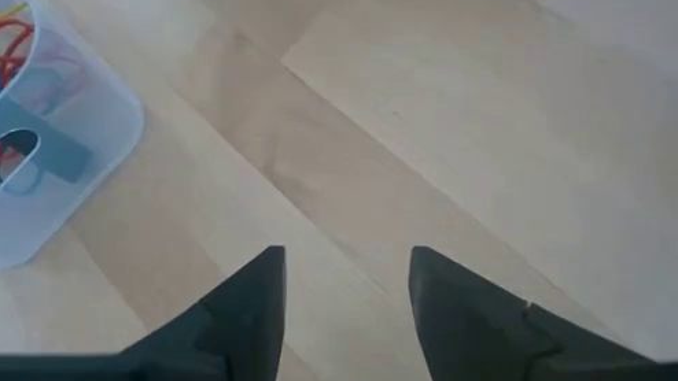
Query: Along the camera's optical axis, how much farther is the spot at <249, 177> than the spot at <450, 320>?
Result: 13.0 cm.
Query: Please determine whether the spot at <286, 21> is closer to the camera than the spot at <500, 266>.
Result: Nope.
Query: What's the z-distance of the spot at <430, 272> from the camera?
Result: 9.5 cm.
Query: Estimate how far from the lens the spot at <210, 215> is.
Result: 21.5 cm.
